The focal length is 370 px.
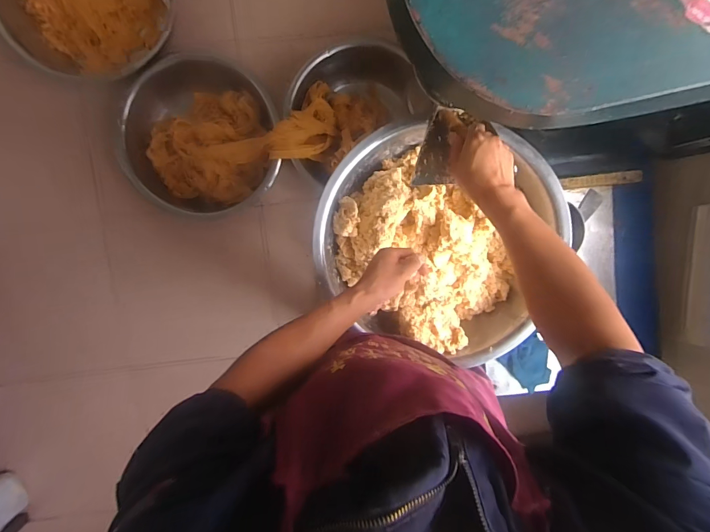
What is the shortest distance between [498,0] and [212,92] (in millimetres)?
1300

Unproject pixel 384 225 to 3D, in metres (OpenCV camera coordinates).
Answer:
(0.052, -0.072, 0.663)

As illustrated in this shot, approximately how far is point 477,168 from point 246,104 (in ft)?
3.739

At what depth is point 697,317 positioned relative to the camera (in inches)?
37.13

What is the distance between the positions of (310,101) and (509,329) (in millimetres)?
1015

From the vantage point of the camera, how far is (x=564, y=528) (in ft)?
0.833

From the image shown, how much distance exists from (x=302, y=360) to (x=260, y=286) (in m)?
1.160

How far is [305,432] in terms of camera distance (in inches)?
12.85

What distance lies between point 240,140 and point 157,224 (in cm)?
51.8

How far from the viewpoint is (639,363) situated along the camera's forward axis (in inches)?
13.53

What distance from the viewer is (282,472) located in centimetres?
27.3

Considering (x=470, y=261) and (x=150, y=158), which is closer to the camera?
(x=470, y=261)

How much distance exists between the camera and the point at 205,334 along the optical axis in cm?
180.9

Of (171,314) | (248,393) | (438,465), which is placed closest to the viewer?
(438,465)

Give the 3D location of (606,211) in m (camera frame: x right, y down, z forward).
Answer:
(0.661, -0.145, 0.983)

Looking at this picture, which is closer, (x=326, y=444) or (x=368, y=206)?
(x=326, y=444)

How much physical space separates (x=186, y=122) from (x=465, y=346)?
4.129ft

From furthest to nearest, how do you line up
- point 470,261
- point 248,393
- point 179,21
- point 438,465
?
1. point 179,21
2. point 470,261
3. point 248,393
4. point 438,465

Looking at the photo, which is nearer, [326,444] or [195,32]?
[326,444]

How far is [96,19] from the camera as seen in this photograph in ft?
4.357

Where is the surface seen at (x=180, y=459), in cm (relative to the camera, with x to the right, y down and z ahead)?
(-15.5, 17.2, 33.0)

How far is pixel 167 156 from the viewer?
1.383m

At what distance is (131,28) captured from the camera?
1.374 m
